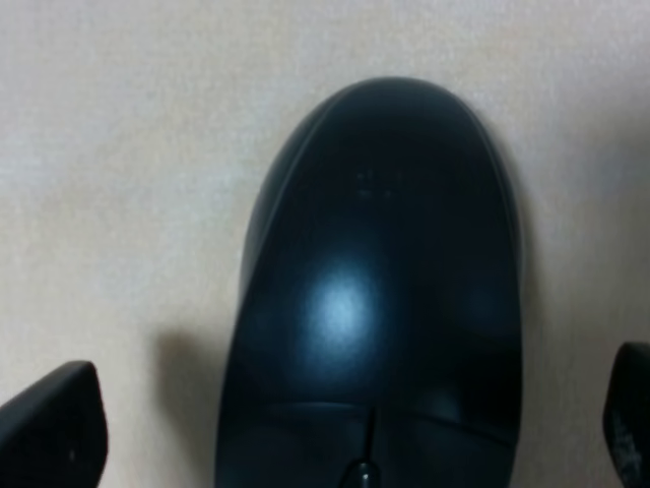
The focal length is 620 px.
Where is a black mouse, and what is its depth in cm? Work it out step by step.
Pixel: (373, 373)
Opposite edges: (241, 283), (517, 283)
Span in the image = 517 - 241 = 276 px
True span: about 5.1 cm
Distance = focal length * true span / span in the image = 620 * 5.1 / 276 = 11.5 cm
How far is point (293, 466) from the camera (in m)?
0.112
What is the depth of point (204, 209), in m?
0.141
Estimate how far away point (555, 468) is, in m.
0.148
